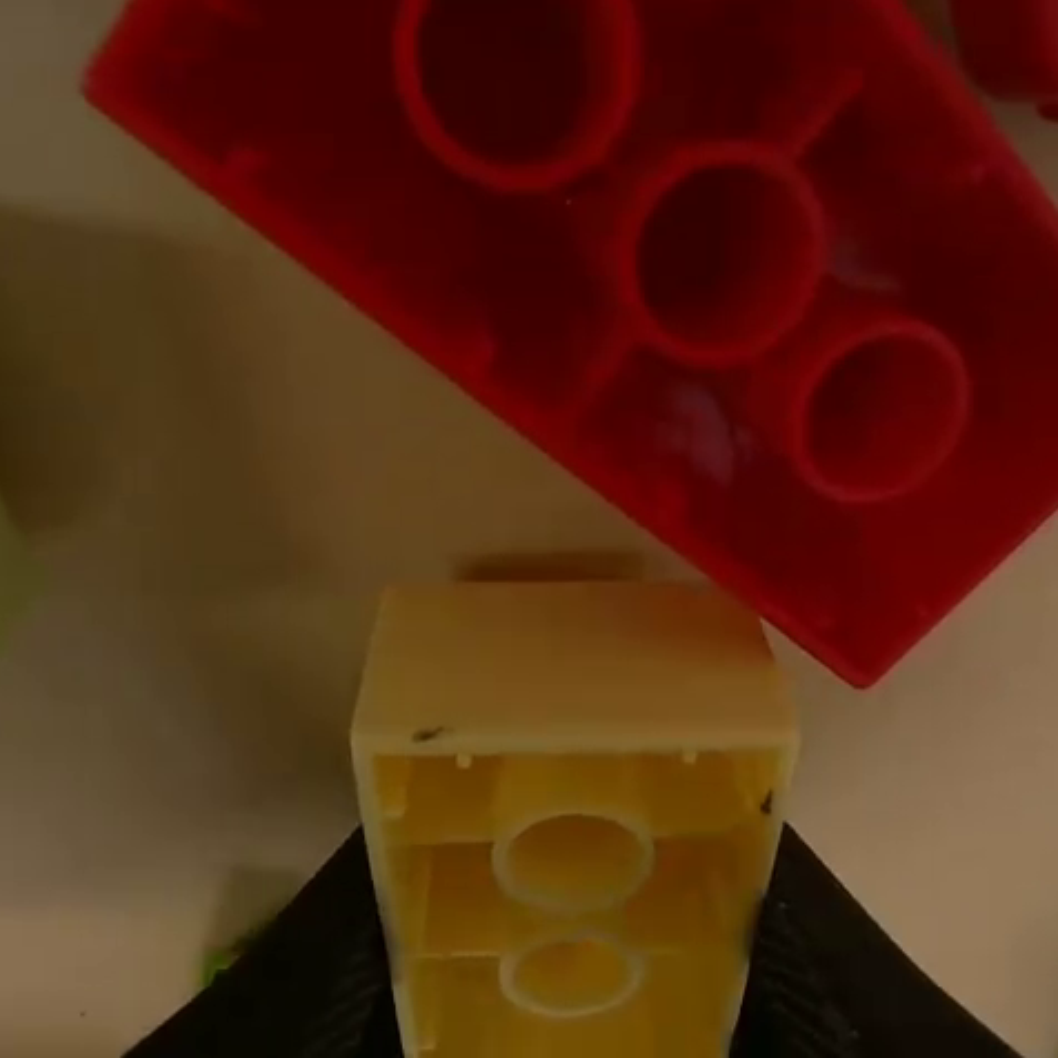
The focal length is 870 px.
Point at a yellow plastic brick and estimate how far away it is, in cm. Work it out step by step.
Location: (574, 747)
Endpoints: (363, 820), (781, 820)
Size in pixels = 781 - 363 = 418 px
True size ≈ 3.2 cm
Depth = focal length · true size / size in pixels = 870 · 3.2 / 418 = 6.7 cm
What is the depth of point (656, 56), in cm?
4.9
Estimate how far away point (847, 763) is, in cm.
10.5
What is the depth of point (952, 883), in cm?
11.7
